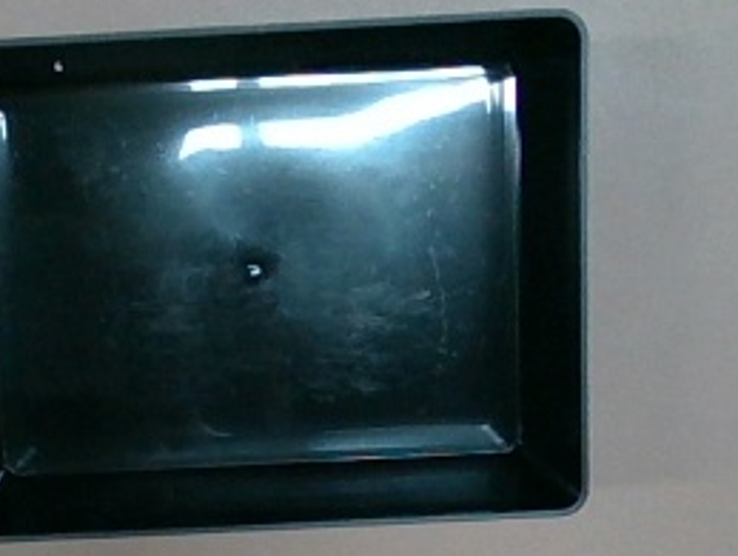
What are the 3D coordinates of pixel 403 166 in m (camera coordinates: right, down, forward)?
(0.017, -0.061, 0.633)

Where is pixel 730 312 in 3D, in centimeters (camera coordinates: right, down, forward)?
(20.4, 2.1, 65.6)

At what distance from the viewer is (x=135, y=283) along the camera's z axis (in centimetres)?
62.2

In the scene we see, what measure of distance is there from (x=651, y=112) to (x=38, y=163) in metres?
0.34

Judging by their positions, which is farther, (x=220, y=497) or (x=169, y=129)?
(x=169, y=129)

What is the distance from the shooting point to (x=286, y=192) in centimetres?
62.7

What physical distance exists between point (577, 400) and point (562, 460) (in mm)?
36

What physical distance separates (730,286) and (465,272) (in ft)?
0.50

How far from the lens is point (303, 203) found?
2.062ft

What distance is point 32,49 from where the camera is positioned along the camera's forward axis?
529mm

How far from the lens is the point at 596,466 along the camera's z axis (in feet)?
2.15

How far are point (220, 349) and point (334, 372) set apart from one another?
0.07 meters

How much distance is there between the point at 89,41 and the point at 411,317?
0.775 ft

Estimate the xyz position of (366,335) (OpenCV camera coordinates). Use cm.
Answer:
(-0.3, 3.3, 63.7)

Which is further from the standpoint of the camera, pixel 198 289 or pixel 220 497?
pixel 198 289

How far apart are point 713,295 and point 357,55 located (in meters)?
0.25

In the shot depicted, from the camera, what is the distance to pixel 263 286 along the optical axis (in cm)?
62.9

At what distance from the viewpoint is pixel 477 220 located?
0.64 metres

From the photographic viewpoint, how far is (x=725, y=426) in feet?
2.17

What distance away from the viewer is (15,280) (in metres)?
0.61

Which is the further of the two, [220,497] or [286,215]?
[286,215]
